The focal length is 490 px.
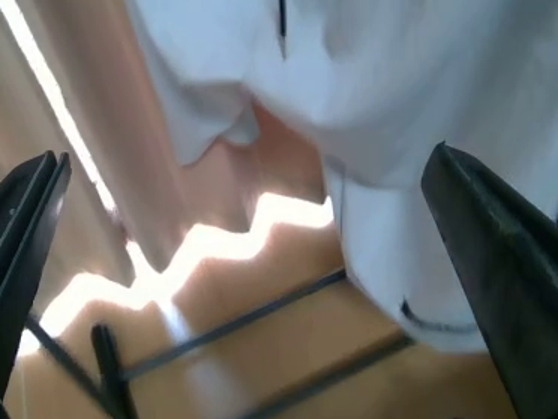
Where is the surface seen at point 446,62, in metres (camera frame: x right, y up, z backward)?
(0.105, 0.094, -0.321)

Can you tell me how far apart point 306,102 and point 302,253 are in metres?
0.594

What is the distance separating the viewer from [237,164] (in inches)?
33.41

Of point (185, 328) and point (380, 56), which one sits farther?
point (185, 328)

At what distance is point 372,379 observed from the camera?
0.824 meters

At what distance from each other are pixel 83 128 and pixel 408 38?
43.4cm

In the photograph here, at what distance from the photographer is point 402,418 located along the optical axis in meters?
0.788

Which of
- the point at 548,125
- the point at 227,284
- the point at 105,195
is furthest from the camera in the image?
the point at 227,284

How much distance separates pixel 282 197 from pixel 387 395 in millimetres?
398

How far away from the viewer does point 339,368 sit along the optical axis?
834mm

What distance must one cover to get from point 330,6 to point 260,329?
633 millimetres

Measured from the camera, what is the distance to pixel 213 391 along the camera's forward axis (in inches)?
31.61

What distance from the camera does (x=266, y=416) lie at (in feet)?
2.587

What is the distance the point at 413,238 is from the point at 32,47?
47.1cm

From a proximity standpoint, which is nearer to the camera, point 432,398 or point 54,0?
point 54,0

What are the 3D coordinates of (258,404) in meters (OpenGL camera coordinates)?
(-0.034, -0.311, -0.795)

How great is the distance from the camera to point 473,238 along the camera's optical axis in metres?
0.147

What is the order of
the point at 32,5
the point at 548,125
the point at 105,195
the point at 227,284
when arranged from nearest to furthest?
the point at 548,125, the point at 32,5, the point at 105,195, the point at 227,284

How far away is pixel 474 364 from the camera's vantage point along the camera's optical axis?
0.836 meters

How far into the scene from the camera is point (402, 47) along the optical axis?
324mm

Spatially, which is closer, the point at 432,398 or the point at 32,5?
the point at 32,5

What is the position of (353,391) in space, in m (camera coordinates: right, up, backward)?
(0.115, -0.288, -0.814)

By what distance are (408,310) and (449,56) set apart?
36.0 centimetres
